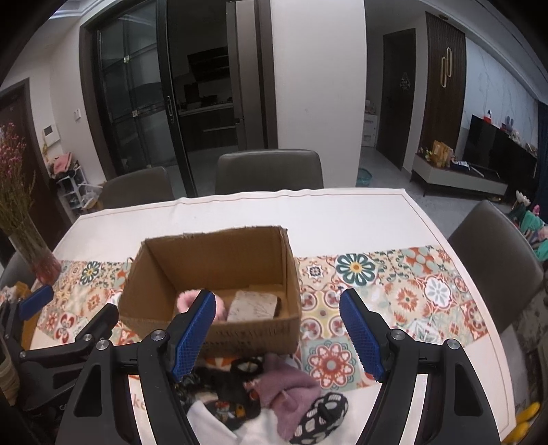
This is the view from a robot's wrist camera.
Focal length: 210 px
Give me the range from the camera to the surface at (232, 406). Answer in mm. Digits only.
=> 209
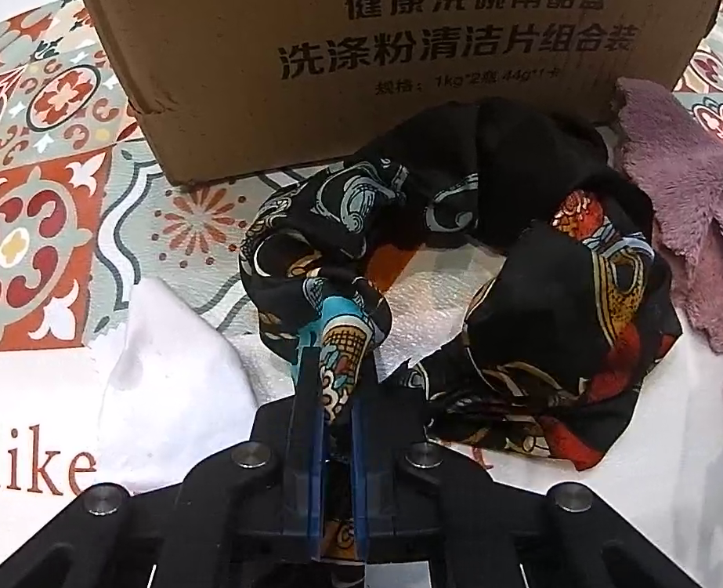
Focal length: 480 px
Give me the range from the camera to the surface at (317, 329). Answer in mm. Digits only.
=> 126
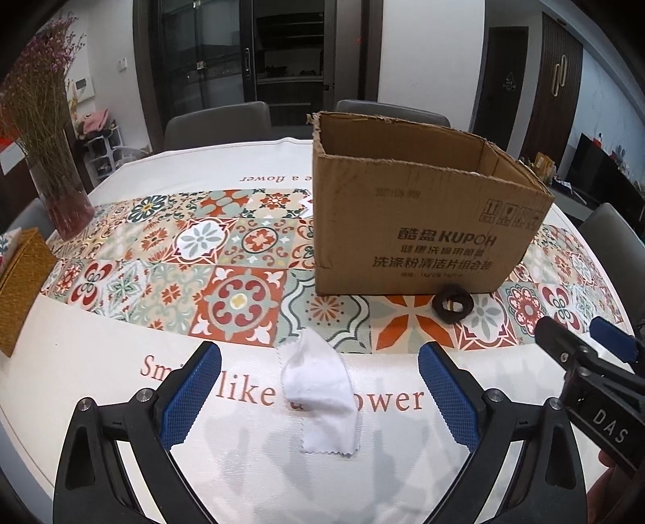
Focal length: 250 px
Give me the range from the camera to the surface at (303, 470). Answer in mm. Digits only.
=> 149
